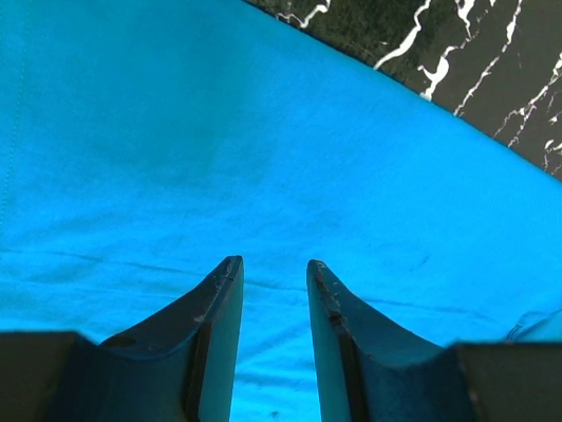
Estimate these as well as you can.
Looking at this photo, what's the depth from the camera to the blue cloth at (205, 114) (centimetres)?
It's 16.4 centimetres away.
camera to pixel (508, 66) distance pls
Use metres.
Around 0.203 metres.
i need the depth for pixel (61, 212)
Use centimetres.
Roughly 16.6 centimetres from the viewpoint.
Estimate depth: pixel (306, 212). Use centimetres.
Roughly 20.8 centimetres from the viewpoint.
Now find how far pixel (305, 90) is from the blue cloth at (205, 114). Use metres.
~0.043 metres
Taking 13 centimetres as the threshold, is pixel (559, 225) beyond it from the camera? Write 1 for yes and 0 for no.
1
